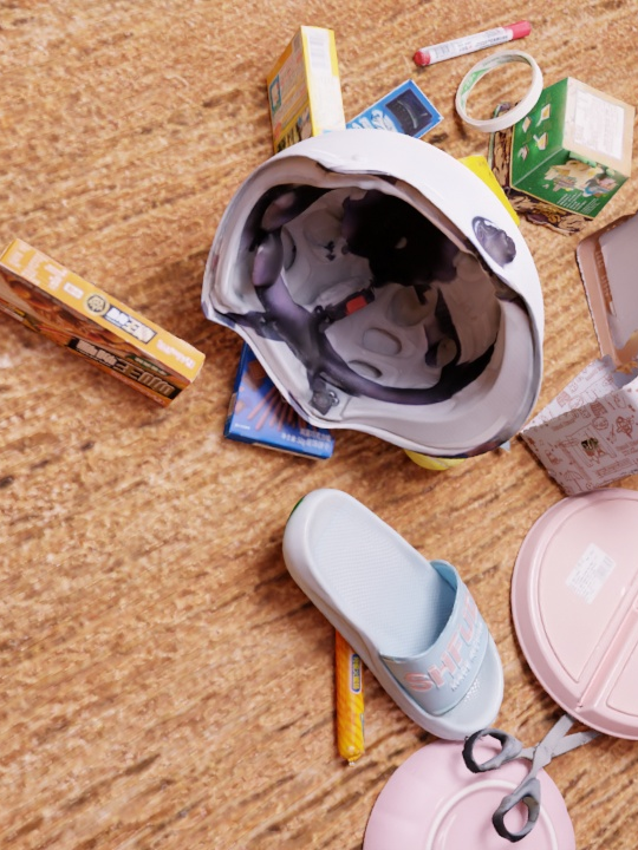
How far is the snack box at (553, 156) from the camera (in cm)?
103.1
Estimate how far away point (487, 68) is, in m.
1.017
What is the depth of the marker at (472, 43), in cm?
106.5
